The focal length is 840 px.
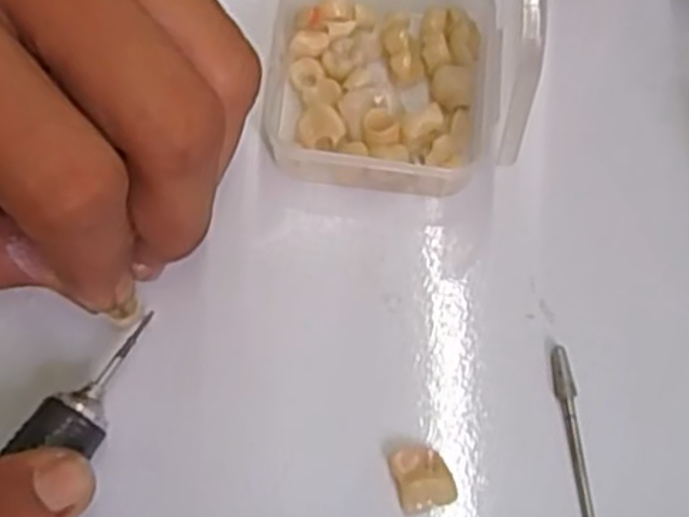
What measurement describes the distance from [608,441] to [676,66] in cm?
10.6

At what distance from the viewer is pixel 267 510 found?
196 millimetres

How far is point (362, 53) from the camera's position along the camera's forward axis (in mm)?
224

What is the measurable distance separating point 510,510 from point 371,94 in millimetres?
109

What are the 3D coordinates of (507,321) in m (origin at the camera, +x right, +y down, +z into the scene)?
(0.041, 0.016, 0.209)

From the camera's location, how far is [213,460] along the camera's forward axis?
0.652 ft

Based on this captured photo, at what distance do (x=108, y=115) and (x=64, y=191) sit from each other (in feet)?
0.057

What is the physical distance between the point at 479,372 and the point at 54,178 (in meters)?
0.111

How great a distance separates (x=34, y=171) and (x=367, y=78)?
0.322 ft

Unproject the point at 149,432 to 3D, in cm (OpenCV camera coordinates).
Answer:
(-4.6, 4.2, 19.9)

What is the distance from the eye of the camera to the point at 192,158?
0.543 ft

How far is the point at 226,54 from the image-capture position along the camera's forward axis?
0.592 feet

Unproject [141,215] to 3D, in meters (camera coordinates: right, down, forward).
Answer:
(-0.042, -0.009, 0.177)

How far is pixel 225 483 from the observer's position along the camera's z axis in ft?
0.647

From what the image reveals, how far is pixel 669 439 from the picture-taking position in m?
0.200

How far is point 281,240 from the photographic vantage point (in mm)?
217

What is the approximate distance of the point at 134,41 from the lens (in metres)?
0.159
